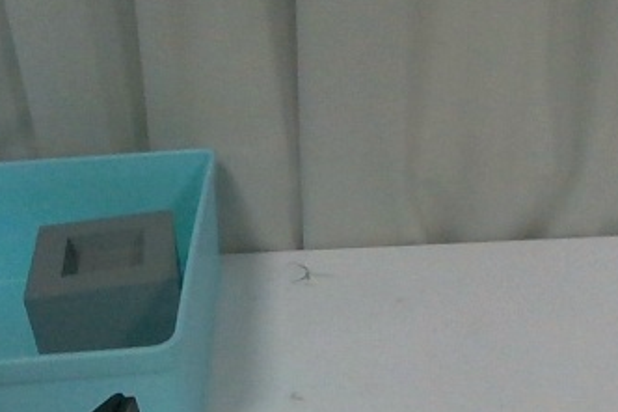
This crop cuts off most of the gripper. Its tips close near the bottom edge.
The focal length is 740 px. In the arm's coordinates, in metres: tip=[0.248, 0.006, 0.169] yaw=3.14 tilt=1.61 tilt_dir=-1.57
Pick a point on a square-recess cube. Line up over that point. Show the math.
Square-recess cube: pixel (101, 286)
Where the gripper would land: below the picture
Gap right in the picture: about -0.160 m
Gap up in the picture: about 0.294 m
Picture right, in the arm's axes = (cos(yaw), sin(yaw)) = (cos(3.14), sin(3.14)) = (-1.000, 0.002)
Picture up, in the arm's axes = (-sin(yaw), cos(yaw)) = (-0.002, -1.000)
Move = gap right * picture right + gap up * picture up = -0.160 * (-1.000, 0.002) + 0.294 * (-0.002, -1.000) = (0.159, -0.294) m
Target = tip + move = (0.248, 0.006) + (0.159, -0.294) = (0.407, -0.288) m
Length of the move = sqrt(0.159^2 + (-0.294)^2) = 0.334 m
Lined up before moving (within 0.02 m)? 0.334 >= 0.02, so no
